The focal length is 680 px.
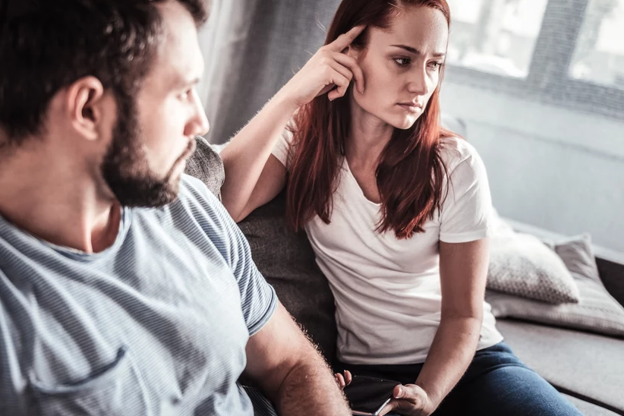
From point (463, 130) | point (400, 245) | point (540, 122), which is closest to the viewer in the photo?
point (400, 245)

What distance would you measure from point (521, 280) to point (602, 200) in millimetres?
1157

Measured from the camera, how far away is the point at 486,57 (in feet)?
11.0

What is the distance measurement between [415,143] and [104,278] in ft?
2.76

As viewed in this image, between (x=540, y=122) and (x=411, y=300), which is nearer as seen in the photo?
(x=411, y=300)

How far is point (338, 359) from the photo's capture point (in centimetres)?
157

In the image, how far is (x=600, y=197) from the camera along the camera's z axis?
3118mm

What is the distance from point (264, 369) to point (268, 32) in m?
1.63

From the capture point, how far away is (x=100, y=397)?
79 cm

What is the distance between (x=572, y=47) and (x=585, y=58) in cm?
8

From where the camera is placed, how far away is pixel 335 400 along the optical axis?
3.78 ft

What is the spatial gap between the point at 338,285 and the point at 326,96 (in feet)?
1.43

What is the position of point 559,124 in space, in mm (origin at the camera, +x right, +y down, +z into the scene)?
(1135, -382, 3154)

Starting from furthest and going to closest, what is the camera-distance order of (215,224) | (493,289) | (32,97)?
(493,289) > (215,224) > (32,97)

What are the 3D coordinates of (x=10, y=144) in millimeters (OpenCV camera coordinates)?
(-369, -78, 825)

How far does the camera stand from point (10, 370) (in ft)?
2.43

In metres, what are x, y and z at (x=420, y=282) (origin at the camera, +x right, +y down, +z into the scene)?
(0.24, 0.17, 1.54)

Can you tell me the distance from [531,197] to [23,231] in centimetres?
283

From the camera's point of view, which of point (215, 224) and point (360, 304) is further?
point (360, 304)

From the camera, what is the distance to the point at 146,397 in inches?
32.9

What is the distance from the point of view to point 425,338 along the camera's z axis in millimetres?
1504

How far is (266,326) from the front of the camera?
1.11 meters

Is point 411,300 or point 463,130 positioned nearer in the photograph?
point 411,300
